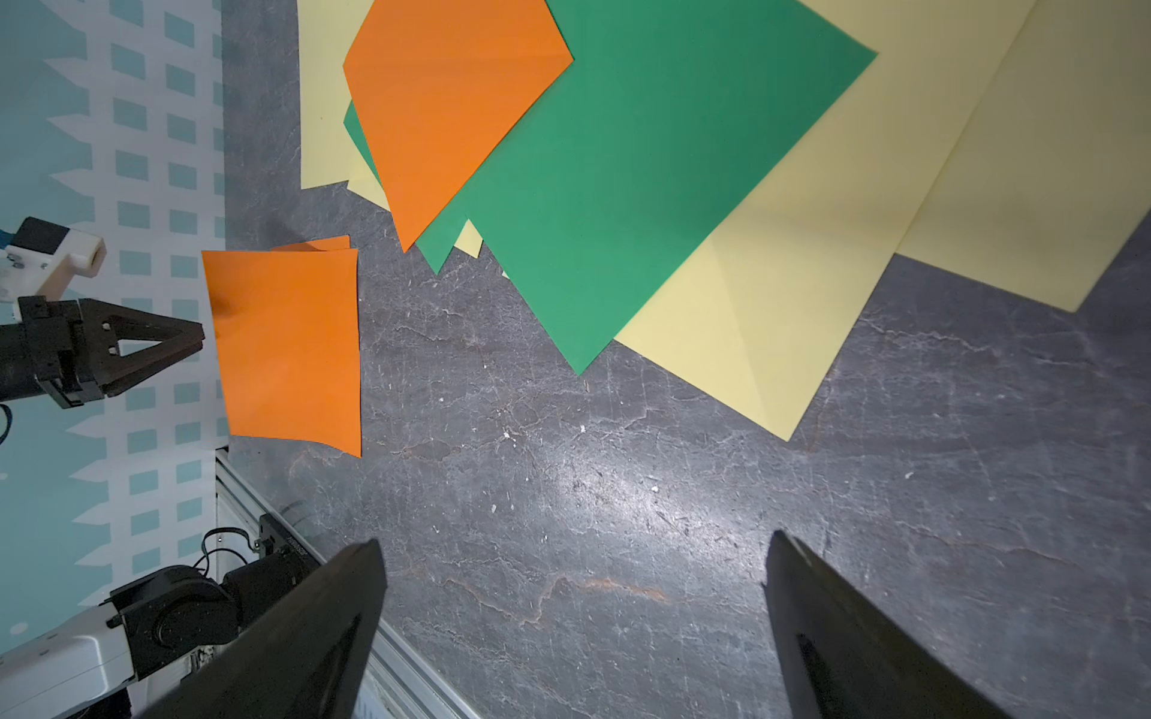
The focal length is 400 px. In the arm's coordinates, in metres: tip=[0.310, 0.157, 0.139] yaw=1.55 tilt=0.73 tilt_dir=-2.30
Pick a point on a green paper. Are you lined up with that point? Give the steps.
Green paper: at (693, 88)
Going straight down, the gripper lands at: (713, 453)
Gap right in the picture: about -0.010 m
Gap up in the picture: about 0.169 m
Picture right, in the arm's axes = (cos(yaw), sin(yaw)) = (cos(1.55), sin(1.55)) = (0.021, 1.000)
Picture up, in the arm's axes = (-sin(yaw), cos(yaw)) = (-1.000, 0.021)
Move = gap right * picture right + gap up * picture up = -0.010 * (0.021, 1.000) + 0.169 * (-1.000, 0.021) = (-0.169, -0.006) m
New position = tip + move = (0.310, 0.157) + (-0.169, -0.006) = (0.141, 0.151) m
Length of the move = sqrt((-0.169)^2 + (-0.006)^2) = 0.169 m
Lined up (within 0.02 m)? 0.169 >= 0.02, so no
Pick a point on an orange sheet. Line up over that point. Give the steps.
Orange sheet: at (437, 56)
Going straight down, the gripper lands at: (713, 453)
Gap right in the picture: about -0.200 m
Gap up in the picture: about 0.250 m
Picture right, in the arm's axes = (cos(yaw), sin(yaw)) = (cos(1.55), sin(1.55)) = (0.021, 1.000)
Picture up, in the arm's axes = (-sin(yaw), cos(yaw)) = (-1.000, 0.021)
Move = gap right * picture right + gap up * picture up = -0.200 * (0.021, 1.000) + 0.250 * (-1.000, 0.021) = (-0.254, -0.195) m
New position = tip + move = (0.310, 0.157) + (-0.254, -0.195) = (0.056, -0.038) m
Length of the move = sqrt((-0.254)^2 + (-0.195)^2) = 0.320 m
Lined up before the move (within 0.02 m)? 0.320 >= 0.02, so no
